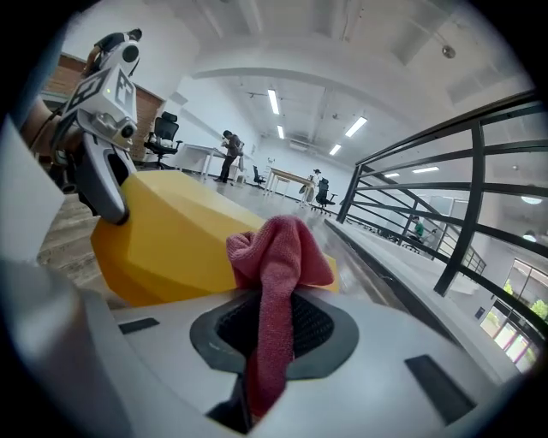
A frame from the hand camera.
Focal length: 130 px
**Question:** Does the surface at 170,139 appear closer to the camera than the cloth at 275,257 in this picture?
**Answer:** No

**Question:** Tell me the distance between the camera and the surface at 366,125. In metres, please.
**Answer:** 3.17 m

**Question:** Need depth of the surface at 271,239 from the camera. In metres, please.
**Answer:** 0.09 m

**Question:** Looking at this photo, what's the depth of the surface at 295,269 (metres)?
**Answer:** 0.09 m

